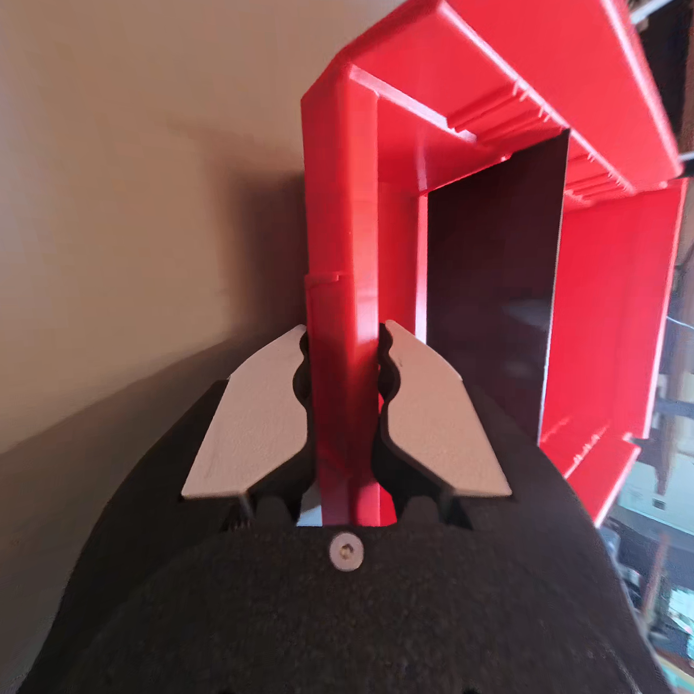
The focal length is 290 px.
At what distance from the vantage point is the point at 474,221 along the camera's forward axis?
161mm

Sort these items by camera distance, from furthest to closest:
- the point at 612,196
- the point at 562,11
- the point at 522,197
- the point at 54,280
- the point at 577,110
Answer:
the point at 612,196 > the point at 522,197 > the point at 577,110 > the point at 54,280 > the point at 562,11

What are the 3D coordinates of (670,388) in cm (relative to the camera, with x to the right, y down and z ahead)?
(146.6, 18.8, 132.0)

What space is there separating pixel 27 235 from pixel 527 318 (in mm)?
198

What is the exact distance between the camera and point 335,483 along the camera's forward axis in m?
0.124

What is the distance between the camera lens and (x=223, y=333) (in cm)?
13.0

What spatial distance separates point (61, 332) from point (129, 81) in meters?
0.090

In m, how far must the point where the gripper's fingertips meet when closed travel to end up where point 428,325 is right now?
0.078

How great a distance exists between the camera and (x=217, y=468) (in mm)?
67

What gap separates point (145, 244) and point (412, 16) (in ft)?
0.356

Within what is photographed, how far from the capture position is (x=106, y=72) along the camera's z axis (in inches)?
3.83

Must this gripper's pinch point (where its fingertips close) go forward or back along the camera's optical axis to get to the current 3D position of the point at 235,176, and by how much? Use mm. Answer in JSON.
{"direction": "back", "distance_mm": 19}

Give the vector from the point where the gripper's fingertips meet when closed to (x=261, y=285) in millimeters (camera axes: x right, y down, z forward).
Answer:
(-40, -21, -7)

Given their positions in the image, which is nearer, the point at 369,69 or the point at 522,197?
the point at 369,69

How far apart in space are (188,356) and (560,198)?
0.175m

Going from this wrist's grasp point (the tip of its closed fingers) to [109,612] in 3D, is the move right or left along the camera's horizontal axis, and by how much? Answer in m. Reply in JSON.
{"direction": "left", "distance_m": 0.037}

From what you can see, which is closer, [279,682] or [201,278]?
[279,682]

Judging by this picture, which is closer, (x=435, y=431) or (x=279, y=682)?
(x=279, y=682)

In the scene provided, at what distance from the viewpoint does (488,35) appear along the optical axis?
8.0cm

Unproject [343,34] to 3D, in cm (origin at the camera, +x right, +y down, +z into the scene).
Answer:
(-0.2, -15.9, 14.8)

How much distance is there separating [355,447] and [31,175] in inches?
5.45

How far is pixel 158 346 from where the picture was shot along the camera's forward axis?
115 millimetres

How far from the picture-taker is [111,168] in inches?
3.97

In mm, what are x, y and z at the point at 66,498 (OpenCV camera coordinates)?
(-99, 54, 103)

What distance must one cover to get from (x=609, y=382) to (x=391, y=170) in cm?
28.2

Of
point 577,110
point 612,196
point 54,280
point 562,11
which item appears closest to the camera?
point 562,11

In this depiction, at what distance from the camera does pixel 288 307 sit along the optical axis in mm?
147
